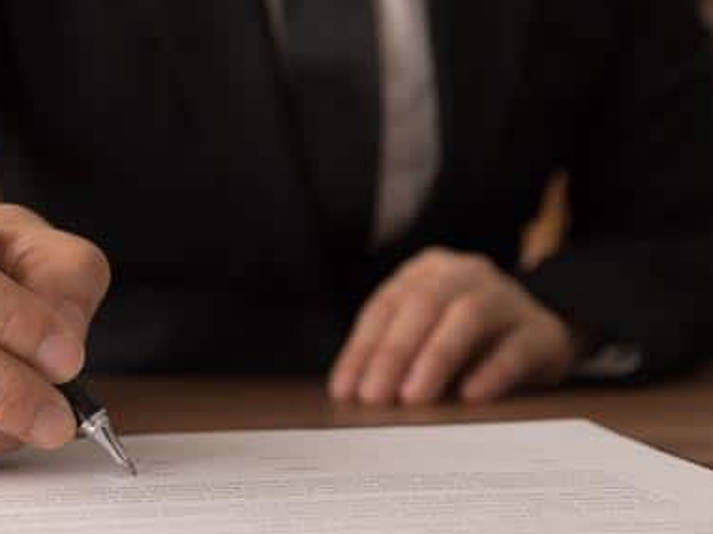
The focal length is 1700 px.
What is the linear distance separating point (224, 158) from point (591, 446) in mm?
484

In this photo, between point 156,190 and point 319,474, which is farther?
point 156,190

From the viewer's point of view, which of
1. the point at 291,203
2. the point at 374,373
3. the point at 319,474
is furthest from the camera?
the point at 291,203

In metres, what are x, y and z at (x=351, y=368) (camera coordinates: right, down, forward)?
(0.00, 0.05, 0.85)

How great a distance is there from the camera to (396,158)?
1.15 m

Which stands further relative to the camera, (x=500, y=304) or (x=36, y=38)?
(x=36, y=38)

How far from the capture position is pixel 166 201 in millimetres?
1106

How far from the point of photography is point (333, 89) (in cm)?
108

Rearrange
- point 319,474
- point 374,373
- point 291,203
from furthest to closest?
1. point 291,203
2. point 374,373
3. point 319,474

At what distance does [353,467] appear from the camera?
592 mm

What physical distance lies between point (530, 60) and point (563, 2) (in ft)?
0.23

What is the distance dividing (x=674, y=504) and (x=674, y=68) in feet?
2.58

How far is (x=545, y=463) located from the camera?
0.60 m

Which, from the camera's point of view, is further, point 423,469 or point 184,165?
point 184,165

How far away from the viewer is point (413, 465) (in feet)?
1.95

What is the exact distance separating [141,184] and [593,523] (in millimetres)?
676

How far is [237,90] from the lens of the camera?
105cm

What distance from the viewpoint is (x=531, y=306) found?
2.96ft

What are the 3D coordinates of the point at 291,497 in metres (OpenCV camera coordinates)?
(-0.02, 0.07, 0.53)

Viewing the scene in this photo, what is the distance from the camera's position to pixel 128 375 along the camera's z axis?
97 cm

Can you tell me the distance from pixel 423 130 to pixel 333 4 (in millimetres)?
123

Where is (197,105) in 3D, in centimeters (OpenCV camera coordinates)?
(-10, -10, 106)

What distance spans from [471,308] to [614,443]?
22 centimetres
